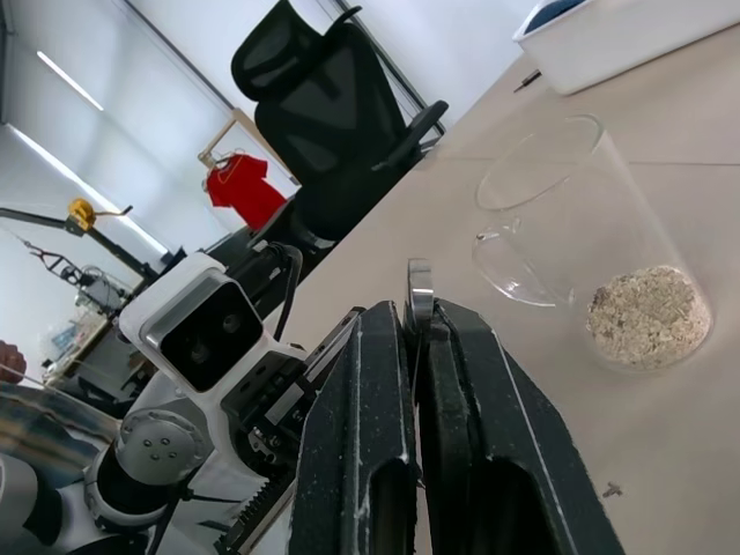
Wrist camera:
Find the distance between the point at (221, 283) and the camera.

approximately 0.189 metres

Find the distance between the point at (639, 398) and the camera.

approximately 0.214 metres

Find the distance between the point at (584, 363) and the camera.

approximately 0.247 metres

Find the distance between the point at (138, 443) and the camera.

approximately 0.278 metres

